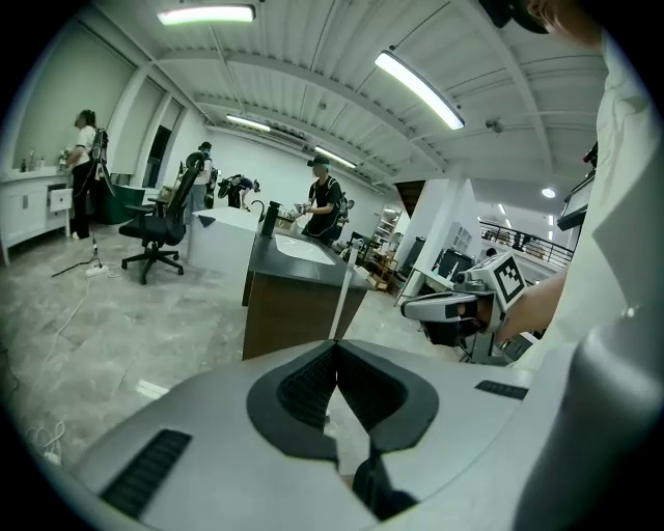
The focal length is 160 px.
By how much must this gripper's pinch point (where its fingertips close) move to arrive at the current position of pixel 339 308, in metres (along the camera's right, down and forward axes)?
(0.015, 0.093, 0.419)

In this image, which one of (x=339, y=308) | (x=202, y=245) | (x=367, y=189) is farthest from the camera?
(x=367, y=189)

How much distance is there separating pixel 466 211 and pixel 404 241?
6.848 ft

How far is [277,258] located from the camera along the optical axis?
1.724 ft

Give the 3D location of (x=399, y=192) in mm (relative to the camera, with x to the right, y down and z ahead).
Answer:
(2018, -2236, 4272)

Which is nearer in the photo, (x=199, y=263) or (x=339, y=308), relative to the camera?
(x=339, y=308)

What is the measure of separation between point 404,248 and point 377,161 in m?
2.359

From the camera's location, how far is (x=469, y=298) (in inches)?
6.84

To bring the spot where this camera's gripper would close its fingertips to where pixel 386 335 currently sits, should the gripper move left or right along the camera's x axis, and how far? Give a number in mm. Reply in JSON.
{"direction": "right", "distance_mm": 596}

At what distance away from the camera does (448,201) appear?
2.171m

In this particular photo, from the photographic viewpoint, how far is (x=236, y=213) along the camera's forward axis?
1998 millimetres

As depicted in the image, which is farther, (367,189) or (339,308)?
(367,189)

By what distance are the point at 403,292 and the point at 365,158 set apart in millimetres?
3227

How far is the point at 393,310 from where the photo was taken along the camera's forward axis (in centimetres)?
234.9

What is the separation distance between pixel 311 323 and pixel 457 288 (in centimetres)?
53.5

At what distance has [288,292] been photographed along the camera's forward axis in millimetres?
518

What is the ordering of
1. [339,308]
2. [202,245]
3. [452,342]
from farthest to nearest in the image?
1. [202,245]
2. [339,308]
3. [452,342]

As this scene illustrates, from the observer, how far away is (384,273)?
3.053 m

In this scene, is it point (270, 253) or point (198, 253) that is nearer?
point (270, 253)

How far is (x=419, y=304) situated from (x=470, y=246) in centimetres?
539.1

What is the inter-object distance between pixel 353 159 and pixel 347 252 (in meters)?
2.461

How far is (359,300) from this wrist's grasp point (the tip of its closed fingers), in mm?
583

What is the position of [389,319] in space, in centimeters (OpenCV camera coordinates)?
(77.5, 73.8, 202.1)

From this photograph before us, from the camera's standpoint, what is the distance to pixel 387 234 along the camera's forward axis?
489.5 cm

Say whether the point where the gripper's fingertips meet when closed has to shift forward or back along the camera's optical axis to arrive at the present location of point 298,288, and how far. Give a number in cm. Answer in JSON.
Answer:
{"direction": "forward", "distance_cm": 41.3}

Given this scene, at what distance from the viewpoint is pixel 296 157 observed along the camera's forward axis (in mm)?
4037

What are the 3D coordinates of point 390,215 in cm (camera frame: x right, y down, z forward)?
(190.2, -169.2, 487.8)
